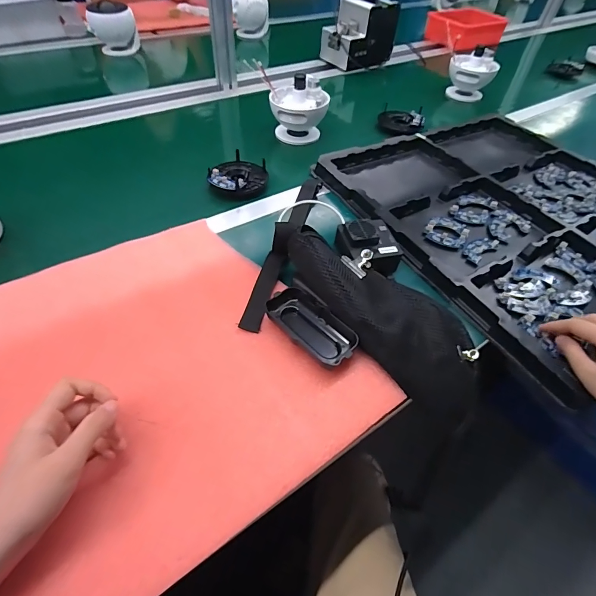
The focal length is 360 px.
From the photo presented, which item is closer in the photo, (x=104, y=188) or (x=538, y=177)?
(x=538, y=177)

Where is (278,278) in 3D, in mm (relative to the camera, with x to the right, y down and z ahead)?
(-26, -26, 465)

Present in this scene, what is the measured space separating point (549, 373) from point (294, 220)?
0.394 meters

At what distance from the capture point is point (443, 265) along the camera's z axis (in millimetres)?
480

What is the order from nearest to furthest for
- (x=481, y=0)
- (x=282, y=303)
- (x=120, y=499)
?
(x=120, y=499) → (x=282, y=303) → (x=481, y=0)

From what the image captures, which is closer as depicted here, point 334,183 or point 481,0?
point 334,183

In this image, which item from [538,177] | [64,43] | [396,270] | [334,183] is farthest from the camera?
[64,43]

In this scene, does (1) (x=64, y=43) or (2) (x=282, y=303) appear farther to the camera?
(1) (x=64, y=43)

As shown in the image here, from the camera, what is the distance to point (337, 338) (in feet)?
1.322

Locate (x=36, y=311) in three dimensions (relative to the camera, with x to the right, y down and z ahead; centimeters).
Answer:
(-29.3, 1.5, 40.0)

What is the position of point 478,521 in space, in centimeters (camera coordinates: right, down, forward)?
(47.4, 58.7, 93.7)

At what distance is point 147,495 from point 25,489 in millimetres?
87

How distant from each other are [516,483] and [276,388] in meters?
0.954

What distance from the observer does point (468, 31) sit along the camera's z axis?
120.7 centimetres

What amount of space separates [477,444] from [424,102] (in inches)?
41.61

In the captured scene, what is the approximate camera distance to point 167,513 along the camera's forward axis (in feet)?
0.958

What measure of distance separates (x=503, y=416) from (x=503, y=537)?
298mm

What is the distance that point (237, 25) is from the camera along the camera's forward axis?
1.129 metres

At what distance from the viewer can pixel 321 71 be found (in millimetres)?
1062

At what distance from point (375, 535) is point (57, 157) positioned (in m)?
1.379

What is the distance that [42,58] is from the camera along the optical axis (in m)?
1.087

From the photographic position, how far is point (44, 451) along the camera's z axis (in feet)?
0.854

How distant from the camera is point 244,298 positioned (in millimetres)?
438
